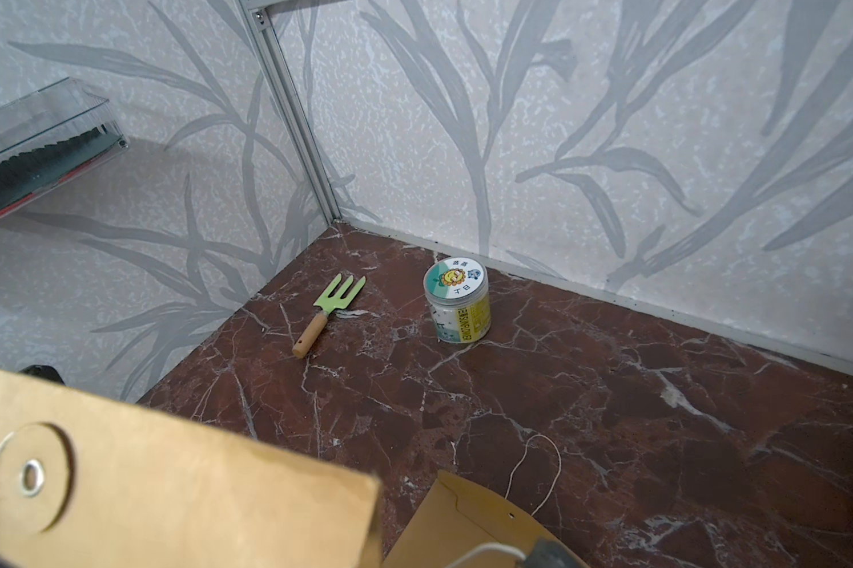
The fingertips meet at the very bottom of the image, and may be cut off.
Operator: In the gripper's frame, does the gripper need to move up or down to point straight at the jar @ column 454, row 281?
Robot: Down.
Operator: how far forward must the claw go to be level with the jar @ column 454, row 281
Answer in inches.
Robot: 16.7 in.
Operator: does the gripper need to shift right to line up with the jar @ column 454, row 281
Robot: Yes.
